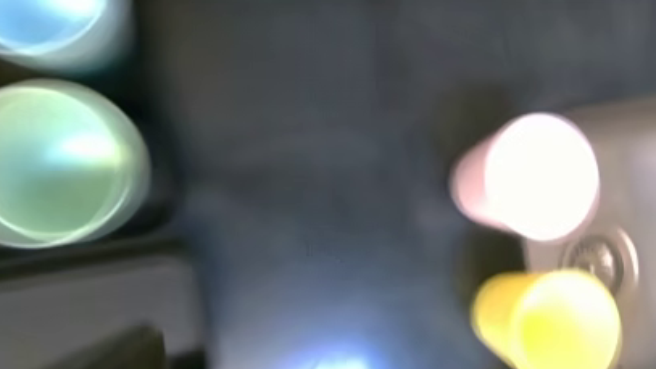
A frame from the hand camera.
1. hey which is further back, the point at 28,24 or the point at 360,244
The point at 360,244.
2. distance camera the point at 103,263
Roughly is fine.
34 cm.
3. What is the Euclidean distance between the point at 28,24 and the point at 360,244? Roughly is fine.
24 cm.
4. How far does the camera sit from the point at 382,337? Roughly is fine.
38 cm.
